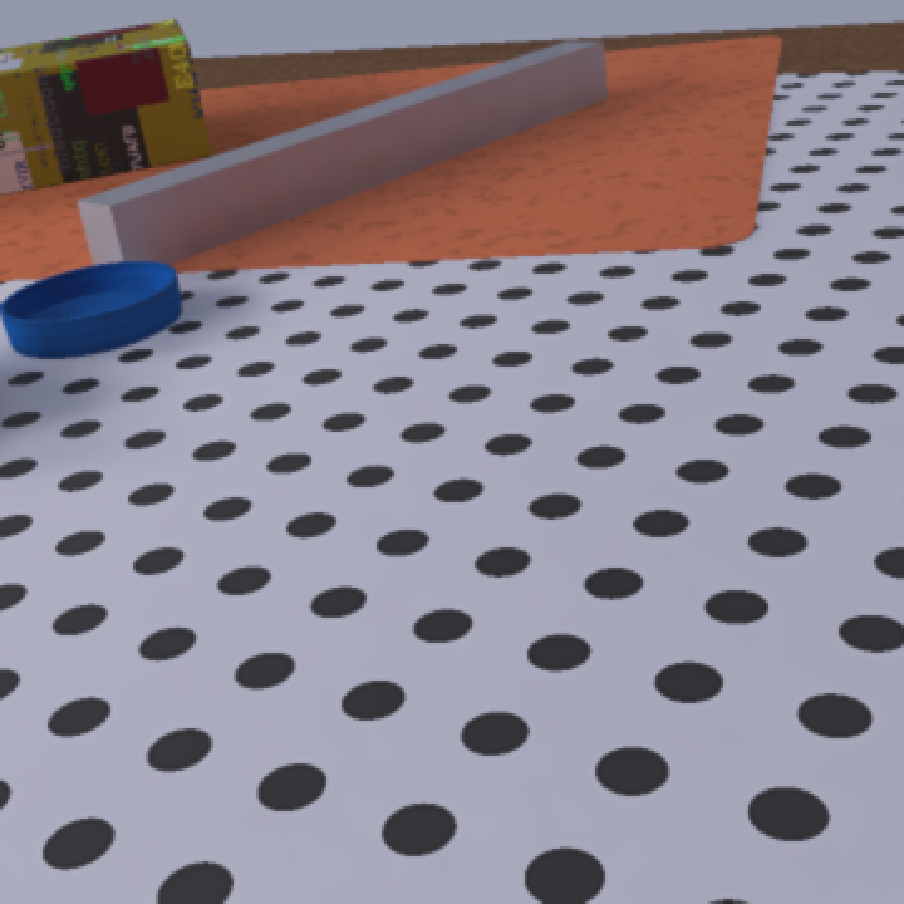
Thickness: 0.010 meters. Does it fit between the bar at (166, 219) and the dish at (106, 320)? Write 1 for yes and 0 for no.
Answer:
1
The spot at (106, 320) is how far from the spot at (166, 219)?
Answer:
Roughly 0.077 meters
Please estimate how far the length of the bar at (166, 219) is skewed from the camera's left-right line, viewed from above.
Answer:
Roughly 46°
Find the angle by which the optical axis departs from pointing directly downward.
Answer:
Roughly 64°
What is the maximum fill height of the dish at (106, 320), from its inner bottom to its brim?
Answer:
Roughly 0.008 meters
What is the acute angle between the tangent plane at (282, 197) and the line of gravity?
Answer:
Roughly 0°
